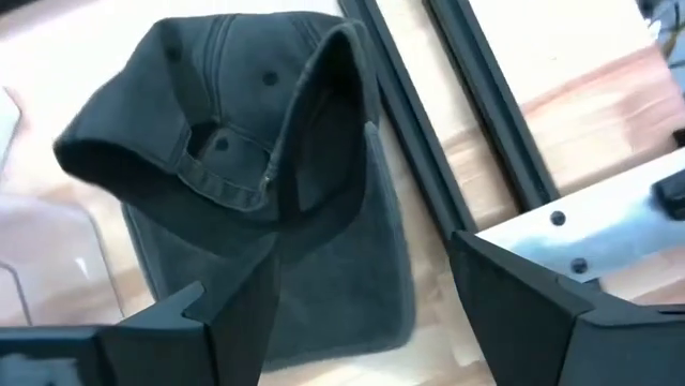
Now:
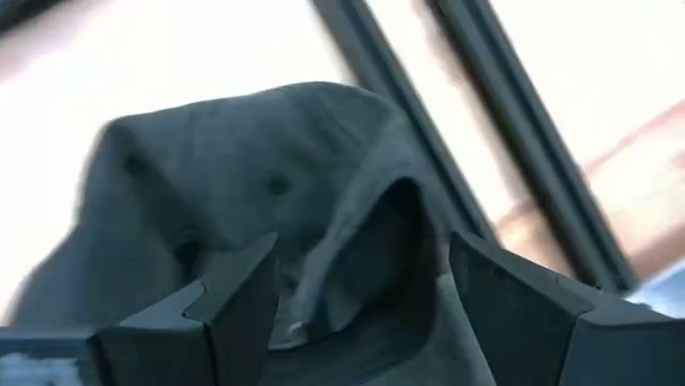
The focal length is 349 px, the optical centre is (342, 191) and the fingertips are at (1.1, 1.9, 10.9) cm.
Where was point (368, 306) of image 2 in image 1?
[329, 195]
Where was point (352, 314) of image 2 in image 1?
[316, 197]
